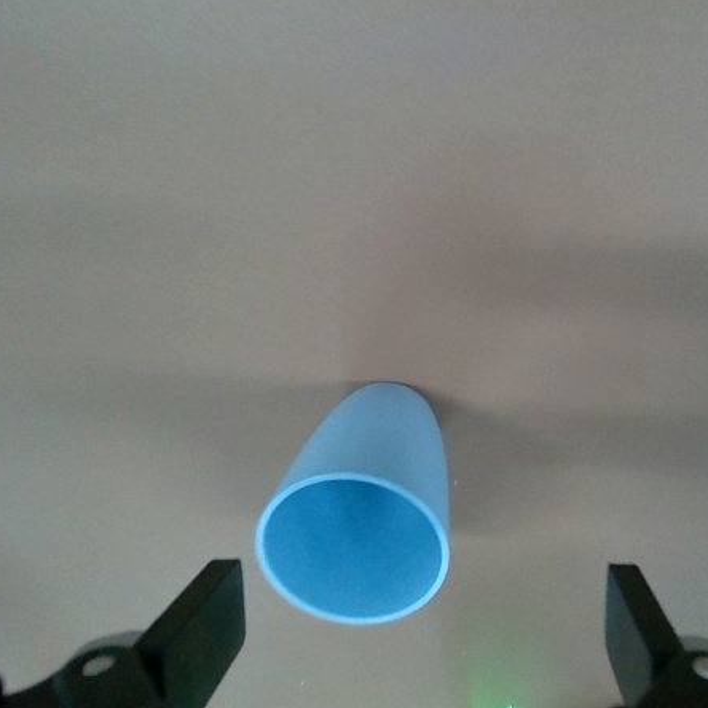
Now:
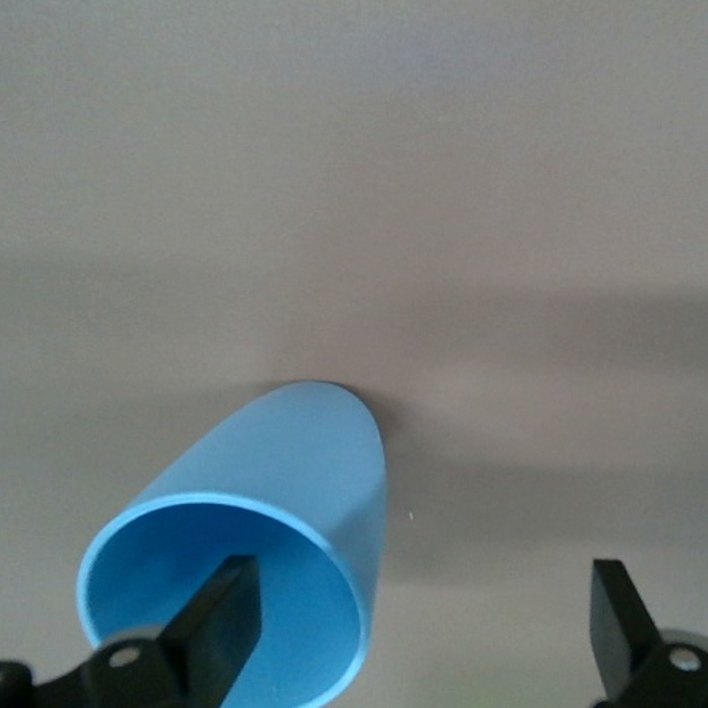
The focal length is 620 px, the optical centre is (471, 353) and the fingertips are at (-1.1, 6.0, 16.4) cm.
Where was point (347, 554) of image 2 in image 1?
[436, 513]
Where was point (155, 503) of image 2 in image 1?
[306, 481]
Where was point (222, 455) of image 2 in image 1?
[341, 444]
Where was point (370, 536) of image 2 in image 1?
[444, 500]
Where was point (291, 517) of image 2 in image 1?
[400, 489]
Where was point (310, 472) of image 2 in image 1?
[404, 456]
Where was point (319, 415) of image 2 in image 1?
[396, 409]
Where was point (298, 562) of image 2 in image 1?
[399, 520]
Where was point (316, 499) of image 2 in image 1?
[412, 475]
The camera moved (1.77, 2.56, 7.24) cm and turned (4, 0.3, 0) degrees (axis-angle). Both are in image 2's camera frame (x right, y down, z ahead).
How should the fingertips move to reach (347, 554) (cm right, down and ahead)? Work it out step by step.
Match in image 1: (436, 513)
Lens distortion: small
Corrected for the turn = (436, 513) rotated by (-4, -0.3, 0) degrees = (432, 560)
Parallax in x = 432 − 347 = 85 px
Pixels from centre = 432 − 471 = -39 px
Depth = (focal length × move right − pixels from centre × move ahead) / parallax = (620 × 1.77 − (-39) × 7.24) / 85 = (1097.4 − (-282.36)) / 85 = 1379.76 / 85 = 16.2 cm
Right of the camera = (x − centre x) × depth / focal length = (347 − 471) × 16.2 / 620 = -3.2 cm
Down from the camera = (y − centre y) × depth / focal length = (554 − 353) × 16.2 / 620 = 5.3 cm
From the fingertips = (right, down, depth) − fingertips = (-3.2, 5.3, 16.2) − (-1.1, 6.0, 16.4) = (-2.1, -0.7, -0.2) cm
Would closing now pinch that exact spot? maybe
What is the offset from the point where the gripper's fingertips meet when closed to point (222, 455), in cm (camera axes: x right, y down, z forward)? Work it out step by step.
Match in image 1: (341, 444)
Lens distortion: small
Corrected for the turn = (341, 444) rotated by (-4, -0.3, 0) degrees = (336, 489)
Parallax in x = 336 − 222 = 114 px
Pixels from centre = 336 − 471 = -135 px
Depth = (focal length × move right − pixels from centre × move ahead) / parallax = (620 × 1.77 − (-135) × 7.24) / 114 = (1097.4 − (-977.4)) / 114 = 2074.8 / 114 = 18.2 cm
Right of the camera = (x − centre x) × depth / focal length = (222 − 471) × 18.2 / 620 = -7.3 cm
Down from the camera = (y − centre y) × depth / focal length = (455 − 353) × 18.2 / 620 = 3.0 cm
From the fingertips = (right, down, depth) − fingertips = (-7.3, 3.0, 18.2) − (-1.1, 6.0, 16.4) = (-6.2, -3.0, 1.8) cm
Would closing now pinch that exact spot? no
